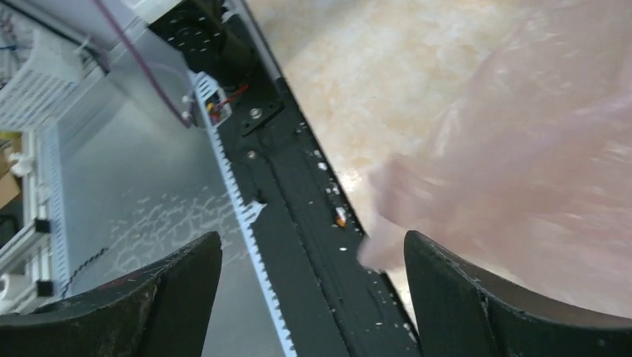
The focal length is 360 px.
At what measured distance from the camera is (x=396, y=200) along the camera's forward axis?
1.141 feet

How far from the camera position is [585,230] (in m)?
0.266

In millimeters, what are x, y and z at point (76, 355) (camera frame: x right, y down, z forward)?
(-39, 29, 58)

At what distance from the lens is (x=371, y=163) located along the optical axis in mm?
372

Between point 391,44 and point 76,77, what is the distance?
2.209ft

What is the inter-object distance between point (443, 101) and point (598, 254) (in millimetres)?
182

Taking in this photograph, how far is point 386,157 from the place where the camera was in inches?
14.37

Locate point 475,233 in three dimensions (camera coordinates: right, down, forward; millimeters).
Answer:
(138, 47, 305)

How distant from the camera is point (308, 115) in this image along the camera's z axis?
1.406ft

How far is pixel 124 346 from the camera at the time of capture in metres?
0.073

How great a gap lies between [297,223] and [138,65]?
468mm

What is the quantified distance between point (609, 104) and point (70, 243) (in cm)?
74.6

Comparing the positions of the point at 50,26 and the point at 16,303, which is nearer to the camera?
the point at 16,303

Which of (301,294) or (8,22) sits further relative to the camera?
(8,22)

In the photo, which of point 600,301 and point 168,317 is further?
point 600,301

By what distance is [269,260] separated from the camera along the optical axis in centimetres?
39.5

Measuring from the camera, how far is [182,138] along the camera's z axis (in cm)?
52.8

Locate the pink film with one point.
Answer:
(551, 152)
